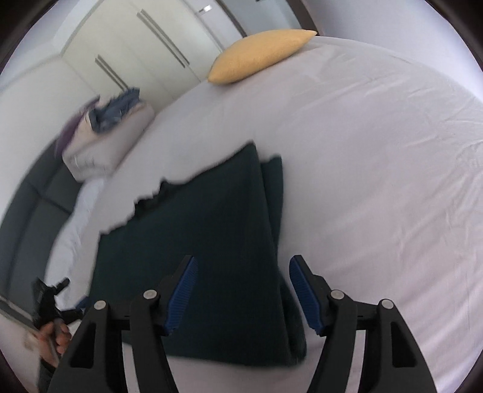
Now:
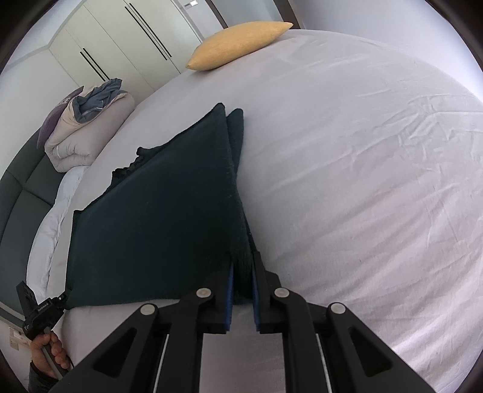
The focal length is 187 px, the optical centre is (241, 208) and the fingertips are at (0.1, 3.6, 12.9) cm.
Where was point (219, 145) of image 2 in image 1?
[254, 198]
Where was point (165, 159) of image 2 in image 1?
[192, 199]
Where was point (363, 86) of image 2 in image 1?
[408, 131]
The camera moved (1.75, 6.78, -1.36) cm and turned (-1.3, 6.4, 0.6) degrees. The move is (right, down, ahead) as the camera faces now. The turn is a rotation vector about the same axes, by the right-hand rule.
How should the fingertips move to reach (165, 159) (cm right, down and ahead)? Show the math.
Same point in image 1: (192, 199)
Lens distortion: too large to triangulate
Estimated depth ≈ 23.1 cm
Right of the camera ≈ -10.3 cm
Down from the camera ≈ -6.6 cm
From the fingertips = (right, down, depth) - fingertips = (-10.3, -6.6, 23.1) - (0.1, 3.6, 12.9) = (-10.4, -10.2, 10.2) cm
Would the fingertips close on that exact spot? no
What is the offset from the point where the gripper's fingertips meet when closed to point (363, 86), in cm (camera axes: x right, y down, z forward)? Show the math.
Same point in image 1: (408, 131)
Lens distortion: too large to triangulate
Estimated depth ≈ 17.5 cm
Right of the camera ≈ 16.8 cm
Down from the camera ≈ -16.8 cm
From the fingertips = (right, down, depth) - fingertips = (16.8, -16.8, 17.5) - (0.1, 3.6, 12.9) = (16.7, -20.4, 4.6) cm
Would the fingertips close on that exact spot? no
